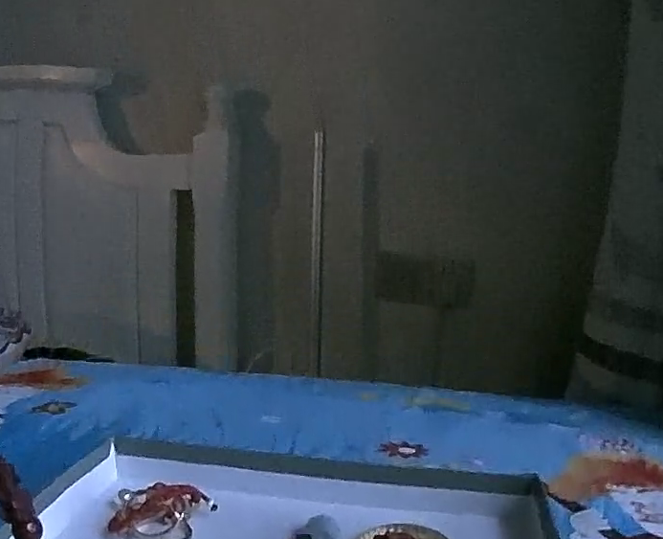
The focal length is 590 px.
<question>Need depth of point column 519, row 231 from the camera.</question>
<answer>Approximately 1018 millimeters</answer>
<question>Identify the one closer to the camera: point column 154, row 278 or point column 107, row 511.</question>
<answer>Point column 107, row 511</answer>
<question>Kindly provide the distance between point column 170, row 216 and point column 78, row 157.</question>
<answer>Approximately 258 millimeters</answer>
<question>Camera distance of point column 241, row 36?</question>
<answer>Approximately 1089 millimeters</answer>
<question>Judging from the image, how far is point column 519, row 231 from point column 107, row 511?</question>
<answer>Approximately 862 millimeters</answer>
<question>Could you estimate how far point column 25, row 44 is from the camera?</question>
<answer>Approximately 1175 millimeters</answer>
